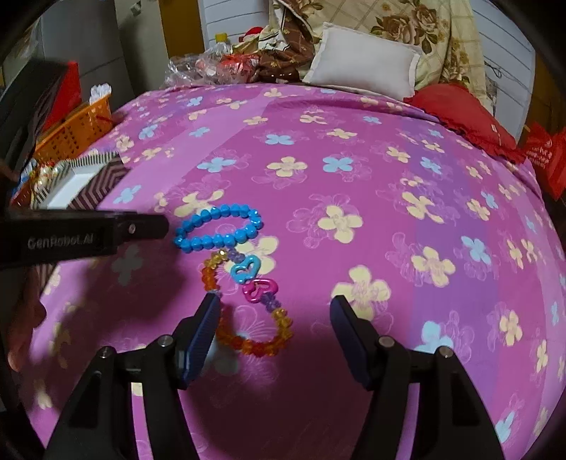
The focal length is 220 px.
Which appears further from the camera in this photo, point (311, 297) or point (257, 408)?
point (311, 297)

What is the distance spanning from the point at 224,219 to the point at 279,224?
4.8cm

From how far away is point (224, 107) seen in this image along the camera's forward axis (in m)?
0.35

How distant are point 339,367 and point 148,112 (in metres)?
0.73

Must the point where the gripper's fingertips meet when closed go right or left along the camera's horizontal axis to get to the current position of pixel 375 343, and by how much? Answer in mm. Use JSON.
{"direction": "right", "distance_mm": 39}

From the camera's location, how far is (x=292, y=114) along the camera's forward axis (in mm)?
335

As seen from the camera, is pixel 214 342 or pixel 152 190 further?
pixel 152 190

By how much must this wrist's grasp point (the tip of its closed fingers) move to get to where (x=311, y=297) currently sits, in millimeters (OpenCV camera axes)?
(24, 0, 8)

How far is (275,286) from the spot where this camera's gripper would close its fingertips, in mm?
13

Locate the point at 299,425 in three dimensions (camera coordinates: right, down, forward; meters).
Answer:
(0.014, 0.102, 0.088)

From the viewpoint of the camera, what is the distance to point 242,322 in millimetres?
129

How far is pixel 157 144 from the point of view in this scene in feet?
1.02

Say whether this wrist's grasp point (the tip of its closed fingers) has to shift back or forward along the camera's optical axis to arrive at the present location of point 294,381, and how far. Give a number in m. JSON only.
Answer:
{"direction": "back", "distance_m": 0.024}

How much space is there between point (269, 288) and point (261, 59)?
2.997 feet

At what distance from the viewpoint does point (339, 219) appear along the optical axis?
17.7 cm

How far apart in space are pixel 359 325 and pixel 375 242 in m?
0.10

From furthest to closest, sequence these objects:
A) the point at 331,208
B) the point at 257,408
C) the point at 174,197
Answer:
1. the point at 174,197
2. the point at 331,208
3. the point at 257,408

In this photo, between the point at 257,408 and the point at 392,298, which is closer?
the point at 257,408

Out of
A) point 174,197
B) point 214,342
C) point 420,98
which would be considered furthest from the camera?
point 420,98

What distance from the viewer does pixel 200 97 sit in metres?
0.45

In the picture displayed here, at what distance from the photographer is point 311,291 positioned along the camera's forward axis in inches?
5.49

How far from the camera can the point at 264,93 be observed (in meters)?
0.44

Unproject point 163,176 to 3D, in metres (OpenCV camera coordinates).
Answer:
(-0.138, -0.083, 0.240)

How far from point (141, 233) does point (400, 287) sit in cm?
18.4

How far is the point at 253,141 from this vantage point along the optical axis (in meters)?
0.27

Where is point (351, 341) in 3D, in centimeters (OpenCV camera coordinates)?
(3.3, 4.3, 8.2)

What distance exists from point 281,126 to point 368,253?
24.6cm
